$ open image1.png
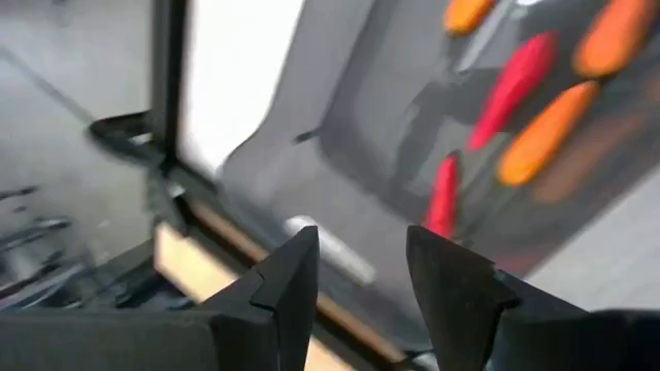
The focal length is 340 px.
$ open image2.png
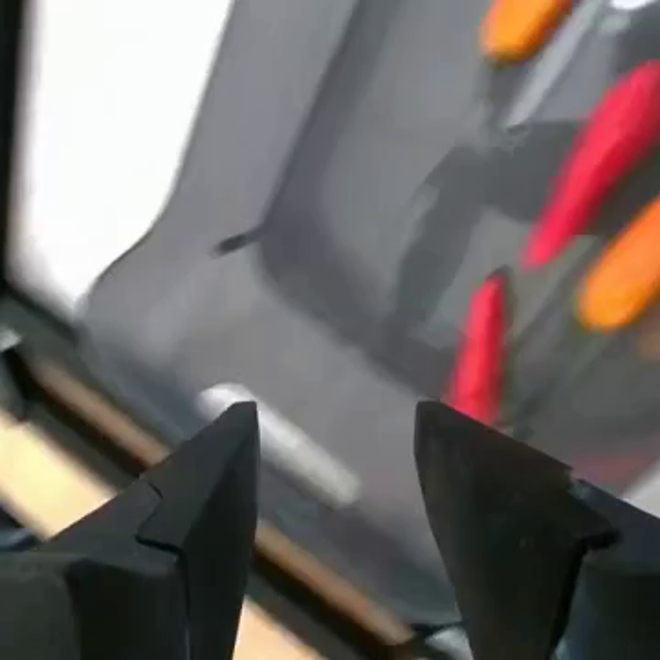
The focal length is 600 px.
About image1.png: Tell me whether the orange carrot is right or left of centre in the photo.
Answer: Right
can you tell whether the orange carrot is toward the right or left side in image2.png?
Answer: Right
